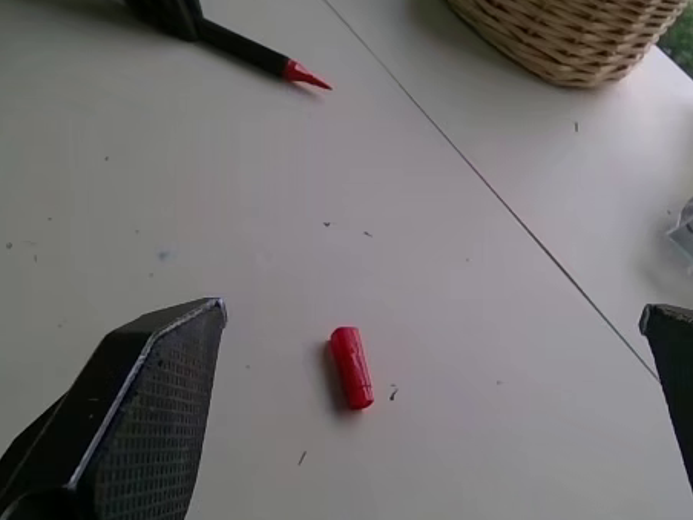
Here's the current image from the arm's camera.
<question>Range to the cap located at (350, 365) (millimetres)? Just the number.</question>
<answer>232</answer>
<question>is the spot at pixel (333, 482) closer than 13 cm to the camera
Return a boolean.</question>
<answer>False</answer>
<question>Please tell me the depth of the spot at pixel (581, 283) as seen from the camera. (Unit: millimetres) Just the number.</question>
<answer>352</answer>
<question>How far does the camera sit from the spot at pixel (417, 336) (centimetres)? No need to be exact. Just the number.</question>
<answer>27</answer>
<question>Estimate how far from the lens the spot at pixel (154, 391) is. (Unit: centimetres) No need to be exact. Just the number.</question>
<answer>7</answer>
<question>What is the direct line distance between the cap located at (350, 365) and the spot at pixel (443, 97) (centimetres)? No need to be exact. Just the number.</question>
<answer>25</answer>
